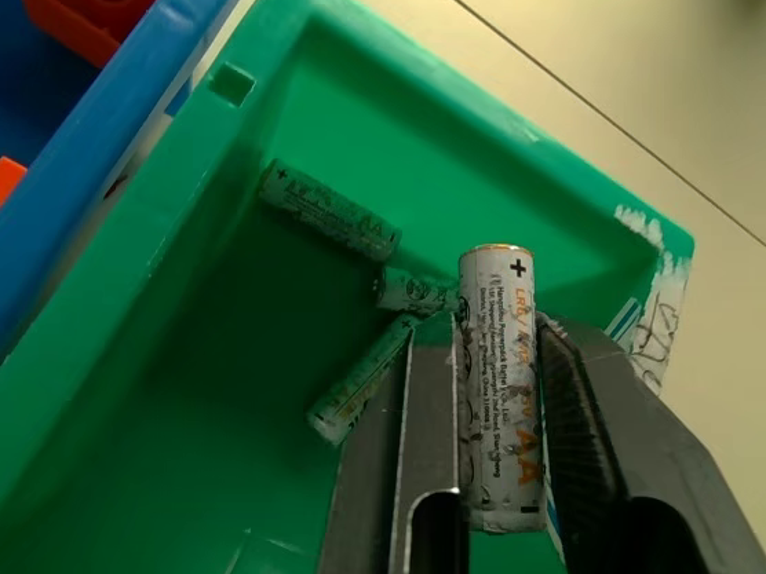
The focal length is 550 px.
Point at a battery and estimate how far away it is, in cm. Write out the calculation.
Pixel: (498, 388)
Endpoints: (488, 244), (504, 532)
Apparent size = √((504 − 488)² + (532 − 244)²) = 288 px
Actual size ≈ 4.7 cm
Distance from the camera = focal length × actual size / apparent size = 550 × 4.7 / 288 = 9.0 cm
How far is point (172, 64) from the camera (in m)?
0.116
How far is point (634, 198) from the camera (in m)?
0.152
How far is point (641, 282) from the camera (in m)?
0.153
